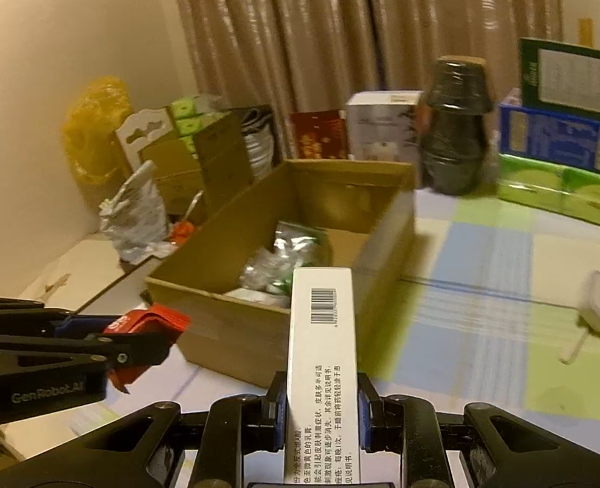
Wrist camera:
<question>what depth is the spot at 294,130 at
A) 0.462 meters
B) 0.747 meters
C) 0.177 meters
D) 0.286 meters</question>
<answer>B</answer>
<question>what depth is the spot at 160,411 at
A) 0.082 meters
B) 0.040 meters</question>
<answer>A</answer>
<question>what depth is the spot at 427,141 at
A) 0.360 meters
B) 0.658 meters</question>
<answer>B</answer>
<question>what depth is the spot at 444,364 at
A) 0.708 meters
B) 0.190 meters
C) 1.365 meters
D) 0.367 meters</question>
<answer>D</answer>
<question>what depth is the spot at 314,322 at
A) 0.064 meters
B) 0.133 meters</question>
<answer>B</answer>
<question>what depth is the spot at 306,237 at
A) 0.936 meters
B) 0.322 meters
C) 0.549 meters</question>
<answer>C</answer>
